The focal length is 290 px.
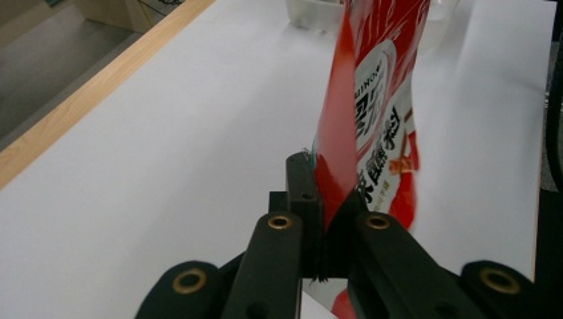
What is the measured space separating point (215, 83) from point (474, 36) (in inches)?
13.79

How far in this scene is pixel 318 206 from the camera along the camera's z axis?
0.267 ft

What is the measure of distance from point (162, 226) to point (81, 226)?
85mm

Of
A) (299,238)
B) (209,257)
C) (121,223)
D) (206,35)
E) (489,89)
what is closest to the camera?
(299,238)

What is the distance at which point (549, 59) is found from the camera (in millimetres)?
343

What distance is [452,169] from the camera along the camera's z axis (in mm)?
274

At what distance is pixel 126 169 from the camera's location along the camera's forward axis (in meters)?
0.317

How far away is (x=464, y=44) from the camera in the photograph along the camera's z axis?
14.68 inches

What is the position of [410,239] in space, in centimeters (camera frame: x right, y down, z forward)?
(3.0, 1.9, 6.6)

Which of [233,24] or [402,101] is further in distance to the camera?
[233,24]

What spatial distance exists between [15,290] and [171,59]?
32.1cm

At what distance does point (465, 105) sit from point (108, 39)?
1.835 meters

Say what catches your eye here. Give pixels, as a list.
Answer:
- red seasoning pouch [361, 125]

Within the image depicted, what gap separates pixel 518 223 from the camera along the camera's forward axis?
0.240 m

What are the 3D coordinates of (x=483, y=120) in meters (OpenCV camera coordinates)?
(0.216, -0.041, 0.303)

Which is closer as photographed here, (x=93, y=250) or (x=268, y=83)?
(x=93, y=250)

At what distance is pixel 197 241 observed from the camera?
26.2 cm

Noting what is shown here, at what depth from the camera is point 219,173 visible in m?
0.301
